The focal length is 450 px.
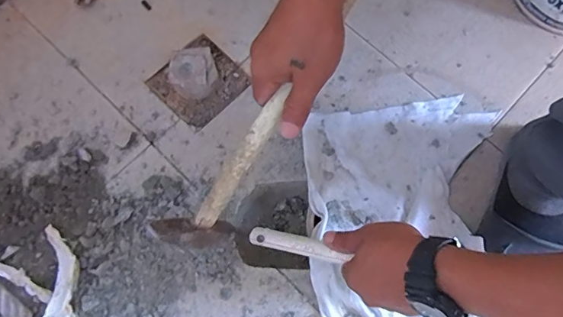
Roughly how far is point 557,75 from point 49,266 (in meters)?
0.68

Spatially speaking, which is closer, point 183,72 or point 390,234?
point 390,234

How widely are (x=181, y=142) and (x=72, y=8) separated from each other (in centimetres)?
26.5

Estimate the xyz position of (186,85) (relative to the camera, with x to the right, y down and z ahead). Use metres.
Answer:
(-0.114, -0.088, 0.556)

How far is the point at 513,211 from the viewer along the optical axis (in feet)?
1.58

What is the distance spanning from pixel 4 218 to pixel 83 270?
0.12 meters

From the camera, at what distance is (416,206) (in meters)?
0.53

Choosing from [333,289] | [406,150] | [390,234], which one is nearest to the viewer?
[390,234]

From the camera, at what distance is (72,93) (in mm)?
611

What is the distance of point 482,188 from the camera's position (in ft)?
1.77

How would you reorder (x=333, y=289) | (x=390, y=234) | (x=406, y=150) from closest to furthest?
(x=390, y=234), (x=333, y=289), (x=406, y=150)

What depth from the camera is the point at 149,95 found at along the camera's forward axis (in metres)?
0.60

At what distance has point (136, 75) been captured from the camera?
2.009 ft

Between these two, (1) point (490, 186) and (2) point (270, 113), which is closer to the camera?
(2) point (270, 113)

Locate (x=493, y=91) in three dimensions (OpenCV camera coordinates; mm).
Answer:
(282, -89, 576)

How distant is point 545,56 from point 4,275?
0.73 meters

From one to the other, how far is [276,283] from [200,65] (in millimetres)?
279

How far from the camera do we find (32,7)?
66.2 centimetres

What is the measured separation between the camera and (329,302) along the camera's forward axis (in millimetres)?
503

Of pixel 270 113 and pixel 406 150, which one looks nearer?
pixel 270 113

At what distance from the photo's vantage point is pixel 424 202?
1.721 feet

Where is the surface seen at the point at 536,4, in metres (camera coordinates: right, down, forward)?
(0.344, -0.207, 0.583)

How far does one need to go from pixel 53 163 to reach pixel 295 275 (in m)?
0.33
